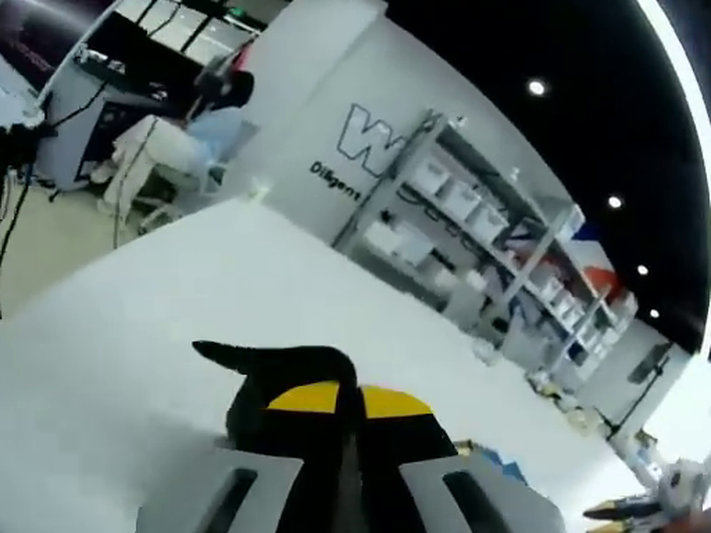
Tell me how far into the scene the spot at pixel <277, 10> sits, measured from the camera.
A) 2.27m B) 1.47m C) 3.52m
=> A) 2.27m
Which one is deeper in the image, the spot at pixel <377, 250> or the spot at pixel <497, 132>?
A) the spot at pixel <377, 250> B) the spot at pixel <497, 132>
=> B) the spot at pixel <497, 132>
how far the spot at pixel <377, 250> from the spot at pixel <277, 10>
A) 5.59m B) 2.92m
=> B) 2.92m
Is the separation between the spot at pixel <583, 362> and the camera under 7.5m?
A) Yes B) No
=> A) Yes
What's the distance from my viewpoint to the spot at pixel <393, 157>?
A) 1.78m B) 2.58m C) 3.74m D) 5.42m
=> B) 2.58m
